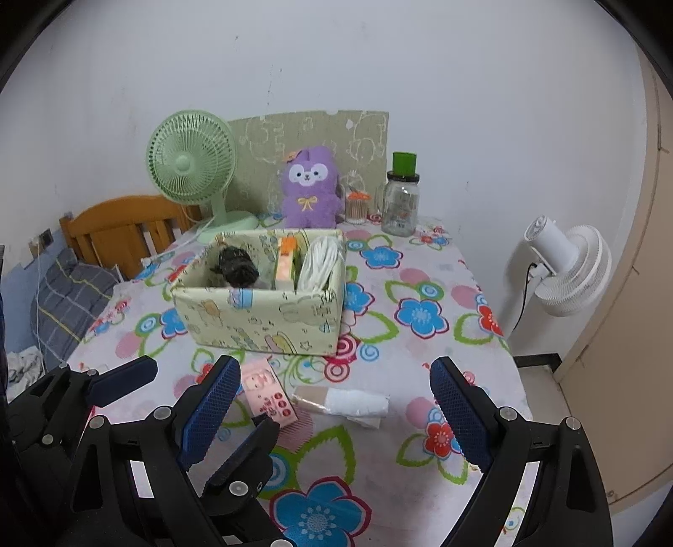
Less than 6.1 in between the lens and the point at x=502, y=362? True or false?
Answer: false
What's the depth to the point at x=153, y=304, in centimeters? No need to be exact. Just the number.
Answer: 39
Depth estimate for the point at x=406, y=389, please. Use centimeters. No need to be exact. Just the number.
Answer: 26
